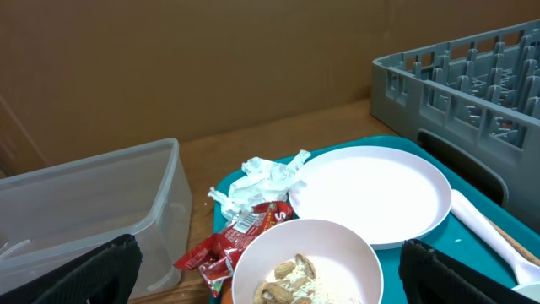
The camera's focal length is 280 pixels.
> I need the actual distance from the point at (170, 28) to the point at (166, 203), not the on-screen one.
About 37.4 cm.
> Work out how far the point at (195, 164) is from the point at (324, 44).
About 35.2 cm.
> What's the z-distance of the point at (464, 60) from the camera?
About 53.7 cm.
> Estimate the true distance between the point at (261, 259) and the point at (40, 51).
About 55.7 cm.
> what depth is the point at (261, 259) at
About 25.5 cm.
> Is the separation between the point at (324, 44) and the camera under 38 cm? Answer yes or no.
No.
